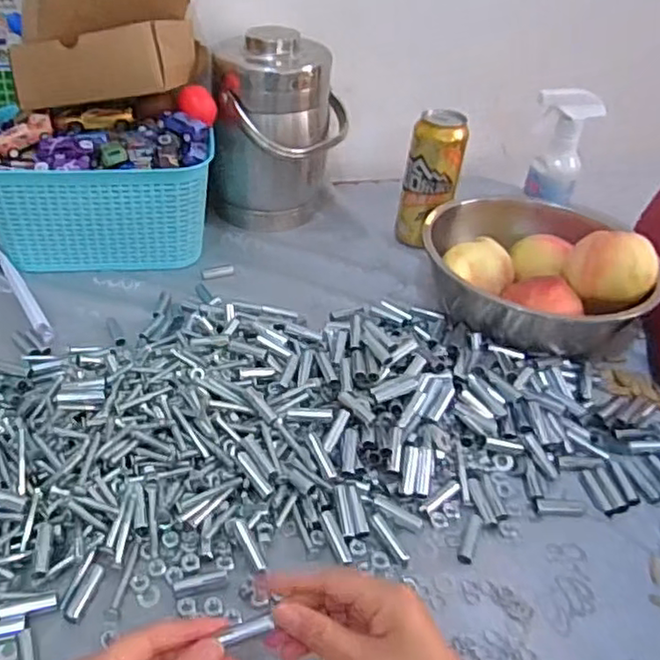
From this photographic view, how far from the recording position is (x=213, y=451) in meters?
0.519

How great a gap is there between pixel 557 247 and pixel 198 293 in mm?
403

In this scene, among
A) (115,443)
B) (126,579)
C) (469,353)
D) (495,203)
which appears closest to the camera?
(126,579)

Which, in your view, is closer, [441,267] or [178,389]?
[178,389]

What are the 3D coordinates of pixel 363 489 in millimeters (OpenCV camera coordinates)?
(24, 129, 531)

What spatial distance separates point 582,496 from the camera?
1.852 ft

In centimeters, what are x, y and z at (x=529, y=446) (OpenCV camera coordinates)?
(16.8, 9.9, 58.2)

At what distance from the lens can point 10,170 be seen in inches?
24.89

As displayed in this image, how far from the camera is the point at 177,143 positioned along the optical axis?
697 millimetres

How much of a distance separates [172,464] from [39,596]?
13.4 cm

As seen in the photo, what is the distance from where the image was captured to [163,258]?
0.738 m

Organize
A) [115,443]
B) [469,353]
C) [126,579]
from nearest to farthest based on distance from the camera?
[126,579]
[115,443]
[469,353]

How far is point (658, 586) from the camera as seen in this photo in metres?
0.517

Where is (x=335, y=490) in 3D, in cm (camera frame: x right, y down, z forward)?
(0.2, 12.7, 51.6)

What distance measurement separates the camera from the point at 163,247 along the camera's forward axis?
728 millimetres

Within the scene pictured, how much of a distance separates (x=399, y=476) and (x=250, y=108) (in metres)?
0.479

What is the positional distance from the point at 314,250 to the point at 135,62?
1.052 ft

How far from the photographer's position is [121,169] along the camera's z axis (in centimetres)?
65.8

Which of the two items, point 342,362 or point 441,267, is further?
point 441,267

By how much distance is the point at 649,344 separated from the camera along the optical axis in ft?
2.404

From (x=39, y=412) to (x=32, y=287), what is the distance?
0.234m

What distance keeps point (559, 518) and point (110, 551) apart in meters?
0.355

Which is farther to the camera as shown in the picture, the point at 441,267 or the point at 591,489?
the point at 441,267
